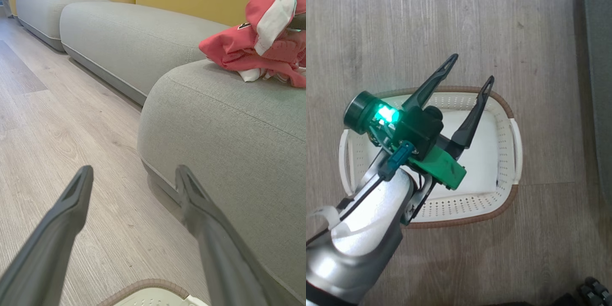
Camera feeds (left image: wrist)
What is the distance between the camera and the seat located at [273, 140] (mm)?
322
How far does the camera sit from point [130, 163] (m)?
0.709
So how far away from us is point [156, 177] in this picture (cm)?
55.3
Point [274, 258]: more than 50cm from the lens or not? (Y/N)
N
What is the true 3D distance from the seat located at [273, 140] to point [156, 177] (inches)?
11.9
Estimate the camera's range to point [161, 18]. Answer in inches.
37.2
